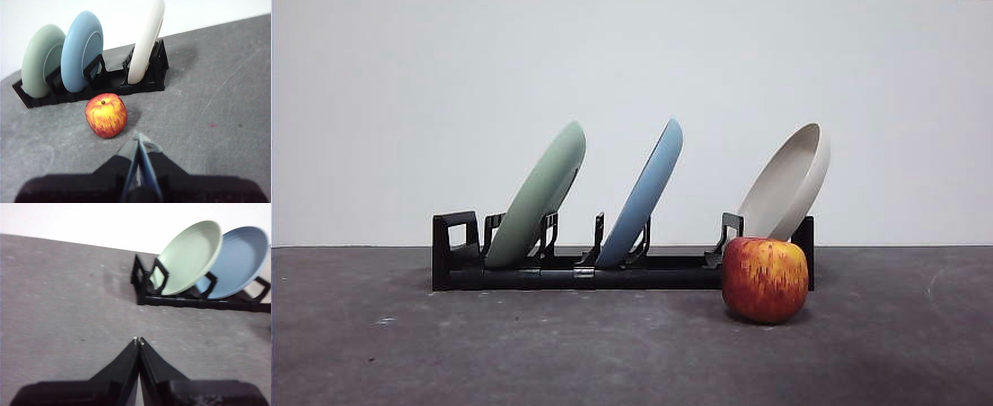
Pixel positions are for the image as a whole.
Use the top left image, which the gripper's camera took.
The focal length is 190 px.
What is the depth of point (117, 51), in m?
0.769
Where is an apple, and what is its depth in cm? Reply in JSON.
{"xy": [105, 115], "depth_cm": 30.5}
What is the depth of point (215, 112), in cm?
31.7
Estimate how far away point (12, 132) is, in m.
0.460
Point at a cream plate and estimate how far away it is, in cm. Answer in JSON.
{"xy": [146, 43], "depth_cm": 34.3}
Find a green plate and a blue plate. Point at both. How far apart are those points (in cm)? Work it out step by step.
Green plate: at (39, 59), depth ≈ 43.3 cm
Blue plate: at (80, 50), depth ≈ 40.1 cm
Offset across the image ≈ 10.2 cm
Depth offset = 43.3 − 40.1 = 3.2 cm
Straight-line distance = √(offset across the image² + depth offset²) = √(10.2² + 3.2²) = 10.7 cm
